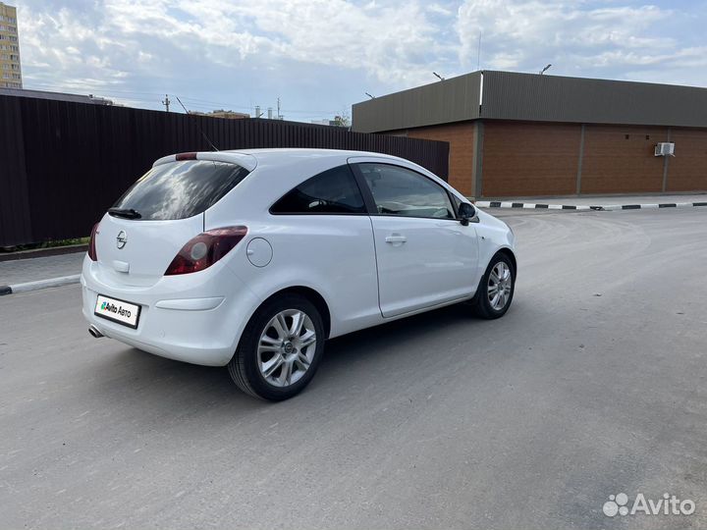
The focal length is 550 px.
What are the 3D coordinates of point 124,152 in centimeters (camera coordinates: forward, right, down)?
(1045, -436, -214)

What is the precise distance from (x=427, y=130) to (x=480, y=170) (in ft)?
15.4

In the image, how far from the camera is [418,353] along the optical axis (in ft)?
15.4

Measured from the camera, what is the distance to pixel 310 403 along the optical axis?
3734 millimetres

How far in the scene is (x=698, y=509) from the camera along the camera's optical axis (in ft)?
8.64

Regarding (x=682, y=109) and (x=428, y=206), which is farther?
(x=682, y=109)

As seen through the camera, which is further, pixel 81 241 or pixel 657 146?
pixel 657 146

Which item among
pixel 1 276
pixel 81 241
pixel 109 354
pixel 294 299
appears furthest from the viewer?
pixel 81 241

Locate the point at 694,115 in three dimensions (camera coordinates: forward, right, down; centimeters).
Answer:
(2805, 1739, -763)

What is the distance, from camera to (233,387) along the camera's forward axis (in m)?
4.01

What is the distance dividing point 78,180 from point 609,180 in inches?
977

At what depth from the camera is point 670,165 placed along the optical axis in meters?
28.8

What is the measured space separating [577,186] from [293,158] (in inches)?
989

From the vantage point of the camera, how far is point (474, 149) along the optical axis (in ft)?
79.5

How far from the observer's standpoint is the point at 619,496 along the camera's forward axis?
272cm

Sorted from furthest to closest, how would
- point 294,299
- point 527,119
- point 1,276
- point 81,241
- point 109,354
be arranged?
point 527,119
point 81,241
point 1,276
point 109,354
point 294,299

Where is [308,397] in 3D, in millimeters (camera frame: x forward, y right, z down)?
(3828, -311, 926)

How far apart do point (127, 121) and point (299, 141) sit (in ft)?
16.0

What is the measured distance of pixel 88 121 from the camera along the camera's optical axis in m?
9.85

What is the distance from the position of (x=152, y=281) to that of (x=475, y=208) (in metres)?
3.29

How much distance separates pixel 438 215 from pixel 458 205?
0.33m

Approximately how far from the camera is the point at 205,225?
135 inches

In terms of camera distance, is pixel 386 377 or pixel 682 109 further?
pixel 682 109
